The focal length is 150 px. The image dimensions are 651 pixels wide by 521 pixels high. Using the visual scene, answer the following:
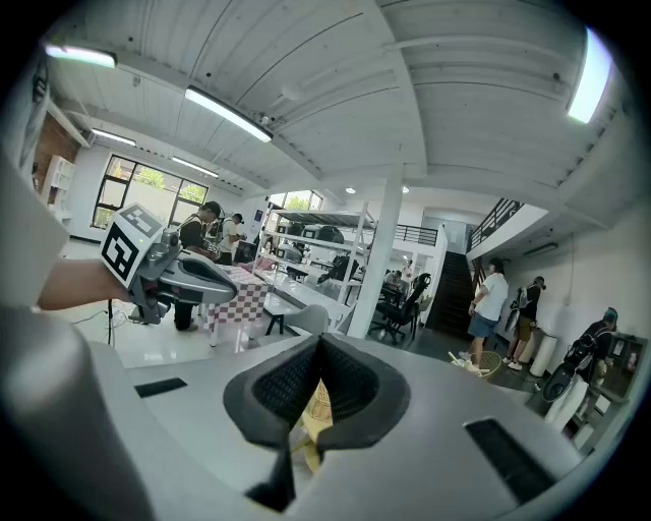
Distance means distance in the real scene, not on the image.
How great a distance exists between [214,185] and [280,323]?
17.113 ft

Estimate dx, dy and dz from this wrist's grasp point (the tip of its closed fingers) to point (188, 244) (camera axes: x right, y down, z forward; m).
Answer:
(-1.339, -0.170, 1.129)

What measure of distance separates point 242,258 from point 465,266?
8227 mm

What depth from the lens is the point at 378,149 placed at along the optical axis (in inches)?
71.89

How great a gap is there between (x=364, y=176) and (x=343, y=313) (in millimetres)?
2168

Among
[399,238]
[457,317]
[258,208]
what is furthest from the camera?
[399,238]

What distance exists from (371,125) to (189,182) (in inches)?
215.74

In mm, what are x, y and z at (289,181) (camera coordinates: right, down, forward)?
(-847, -1829, 3491)

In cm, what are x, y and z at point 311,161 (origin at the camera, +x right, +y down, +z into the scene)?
(-22.7, -175.9, 257.1)

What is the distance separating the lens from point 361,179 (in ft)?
7.777

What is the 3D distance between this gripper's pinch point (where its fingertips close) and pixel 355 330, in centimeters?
220.5

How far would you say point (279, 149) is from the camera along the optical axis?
2.060m

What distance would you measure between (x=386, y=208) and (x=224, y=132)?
9.585ft

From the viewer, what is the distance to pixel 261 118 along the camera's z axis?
1.306 m

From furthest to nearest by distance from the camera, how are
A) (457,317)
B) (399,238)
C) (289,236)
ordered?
1. (399,238)
2. (457,317)
3. (289,236)

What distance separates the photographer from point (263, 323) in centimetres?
216.7

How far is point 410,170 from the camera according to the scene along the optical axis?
73.91 inches

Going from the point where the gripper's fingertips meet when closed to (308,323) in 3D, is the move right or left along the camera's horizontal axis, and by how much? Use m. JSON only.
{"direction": "left", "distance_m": 0.139}

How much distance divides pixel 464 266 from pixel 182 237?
7.448 meters

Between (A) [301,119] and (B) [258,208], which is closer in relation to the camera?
(A) [301,119]

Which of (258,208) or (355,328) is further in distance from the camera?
(258,208)

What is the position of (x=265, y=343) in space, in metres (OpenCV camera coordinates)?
(-0.484, 0.725, 1.137)

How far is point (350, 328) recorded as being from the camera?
6.818ft

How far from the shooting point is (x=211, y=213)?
1418 millimetres

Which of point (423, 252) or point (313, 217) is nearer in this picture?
point (313, 217)

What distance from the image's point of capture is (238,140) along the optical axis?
84.48 inches

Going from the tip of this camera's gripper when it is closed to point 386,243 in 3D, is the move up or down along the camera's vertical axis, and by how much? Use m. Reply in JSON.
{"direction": "up", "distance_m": 0.225}
